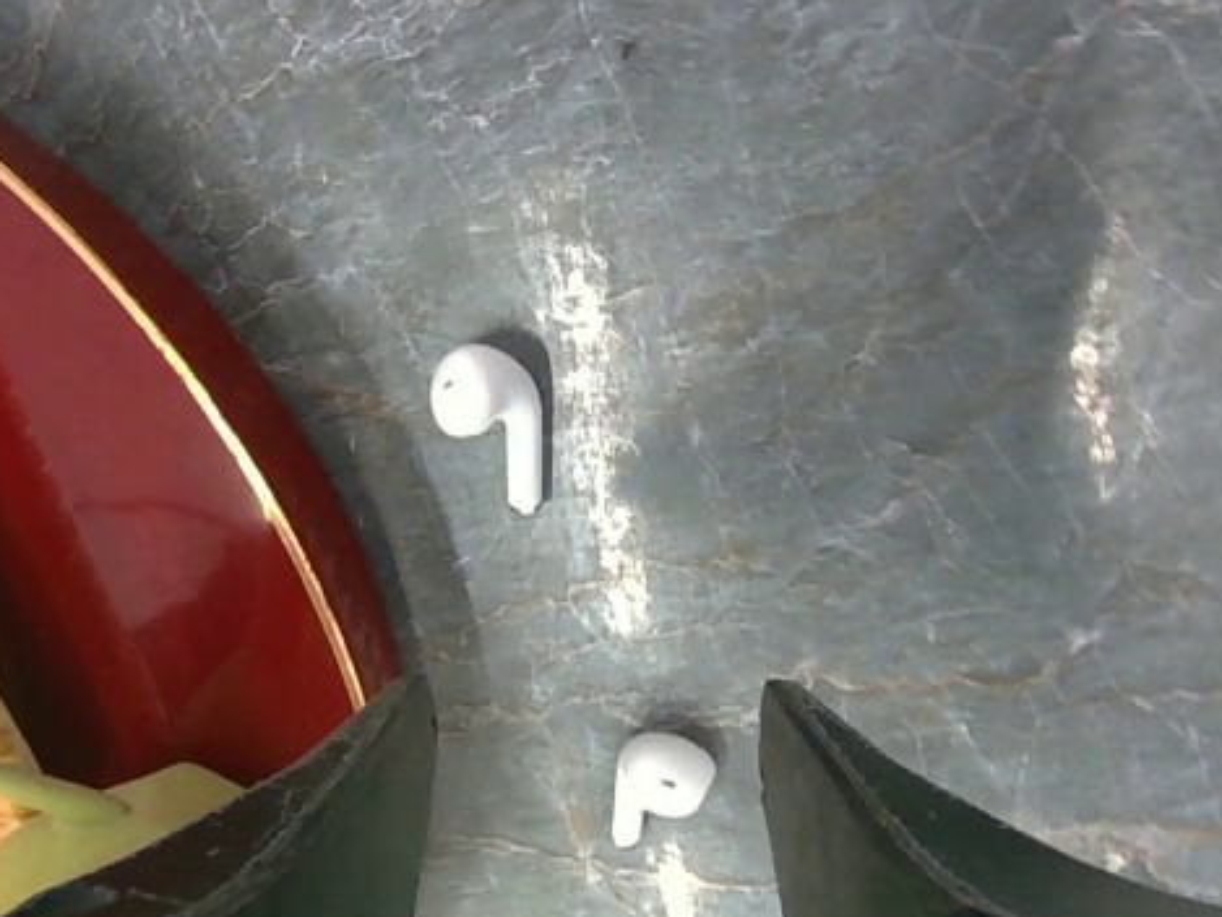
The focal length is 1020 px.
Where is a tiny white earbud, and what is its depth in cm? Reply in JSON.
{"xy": [478, 389], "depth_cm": 17.0}
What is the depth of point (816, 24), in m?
0.143
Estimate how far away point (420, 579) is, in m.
0.203
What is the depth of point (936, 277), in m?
0.152
